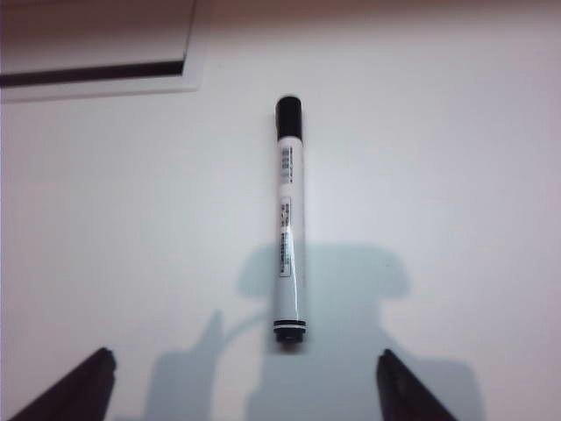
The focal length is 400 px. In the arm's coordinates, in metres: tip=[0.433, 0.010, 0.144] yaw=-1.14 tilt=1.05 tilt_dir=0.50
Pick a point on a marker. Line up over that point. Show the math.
Marker: at (289, 324)
Where the gripper would land: (291, 394)
Offset right in the image ≈ 0.000 m
Offset up in the image ≈ 0.029 m
Image right, in the arm's axes = (cos(yaw), sin(yaw)) = (cos(-1.14), sin(-1.14)) = (0.418, -0.909)
Image up, in the arm's axes = (-sin(yaw), cos(yaw)) = (0.909, 0.418)
Move = offset right × image right + offset up × image up = 0.000 × (0.418, -0.909) + 0.029 × (0.909, 0.418) = (0.026, 0.012) m
New position = tip + move = (0.433, 0.010) + (0.026, 0.012) = (0.459, 0.022) m
Length of the move = √(0.026² + 0.012²) = 0.029 m
Lined up to begin with (within 0.02 m)? 0.029 ≥ 0.02, so no
